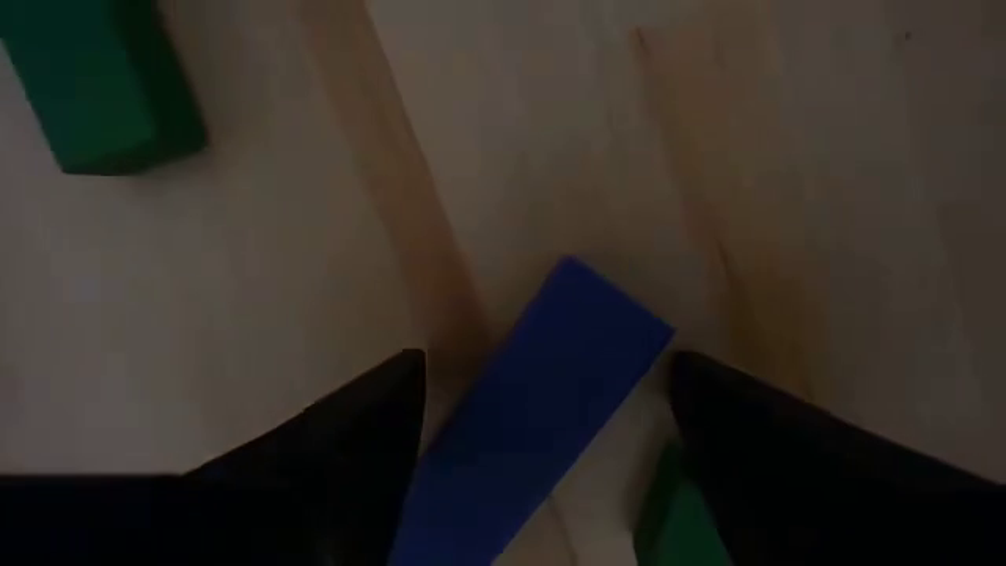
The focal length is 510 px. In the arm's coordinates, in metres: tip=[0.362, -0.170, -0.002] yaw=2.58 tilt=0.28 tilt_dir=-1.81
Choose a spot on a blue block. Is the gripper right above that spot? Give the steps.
Blue block: at (527, 417)
Spot straight below the gripper: (553, 376)
Error right in the image ≈ -0.005 m
Error up in the image ≈ -0.005 m
Image right, in the arm's axes = (cos(yaw), sin(yaw)) = (cos(2.58), sin(2.58)) = (-0.846, 0.533)
Image up, in the arm's axes = (-sin(yaw), cos(yaw)) = (-0.533, -0.846)
Move = error right * image right + error up * image up = -0.005 * (-0.846, 0.533) + (-0.005) * (-0.533, -0.846) = (0.007, 0.002) m
Target = tip + move = (0.362, -0.170) + (0.007, 0.002) = (0.369, -0.168) m
Length of the move = sqrt(0.007^2 + 0.002^2) = 0.007 m
Lined up (within 0.02 m)? 0.007 < 0.02, so yes
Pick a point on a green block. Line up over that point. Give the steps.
Green block: at (102, 95)
Spot straight below the gripper: (553, 376)
Error right in the image ≈ -0.085 m
Error up in the image ≈ 0.056 m
Image right, in the arm's axes = (cos(yaw), sin(yaw)) = (cos(2.58), sin(2.58)) = (-0.846, 0.533)
Image up, in the arm's axes = (-sin(yaw), cos(yaw)) = (-0.533, -0.846)
Move = error right * image right + error up * image up = -0.085 * (-0.846, 0.533) + 0.056 * (-0.533, -0.846) = (0.042, -0.093) m
Target = tip + move = (0.362, -0.170) + (0.042, -0.093) = (0.404, -0.263) m
Length of the move = sqrt(0.042^2 + (-0.093)^2) = 0.102 m
Lined up before moving (within 0.02 m)? 0.102 >= 0.02, so no
